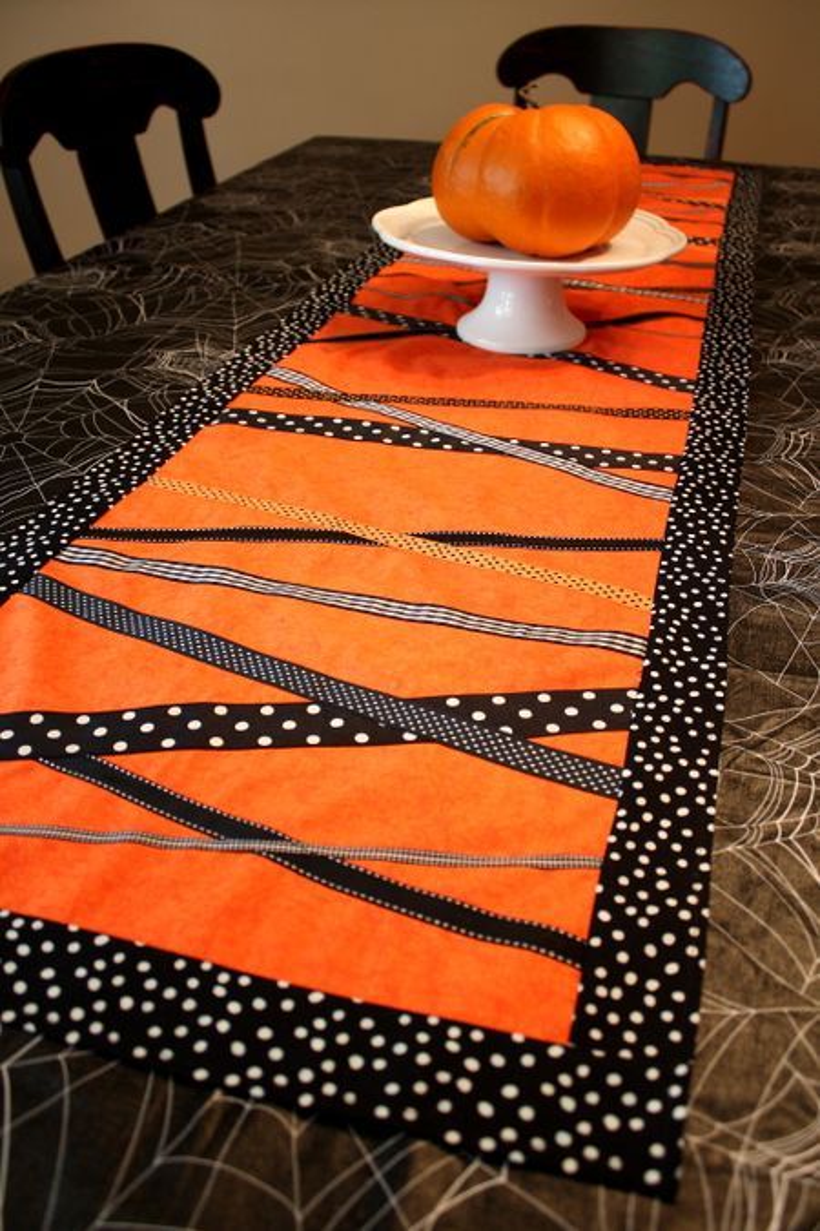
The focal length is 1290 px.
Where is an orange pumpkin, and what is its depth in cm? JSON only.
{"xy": [536, 177], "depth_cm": 109.6}
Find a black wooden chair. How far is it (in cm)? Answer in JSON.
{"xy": [629, 72], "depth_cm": 201.7}
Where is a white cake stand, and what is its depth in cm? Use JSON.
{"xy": [522, 278], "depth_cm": 120.6}
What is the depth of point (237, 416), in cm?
111.7
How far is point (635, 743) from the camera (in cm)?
81.7
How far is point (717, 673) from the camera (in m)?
0.868
